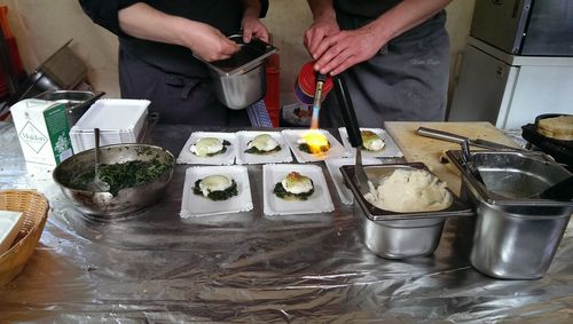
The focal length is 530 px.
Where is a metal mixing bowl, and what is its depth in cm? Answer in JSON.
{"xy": [124, 195], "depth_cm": 113.4}
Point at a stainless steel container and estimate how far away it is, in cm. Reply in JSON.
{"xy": [395, 223], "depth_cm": 100.0}
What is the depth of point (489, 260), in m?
1.002
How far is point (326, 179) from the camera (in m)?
1.363
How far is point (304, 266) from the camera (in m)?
1.057
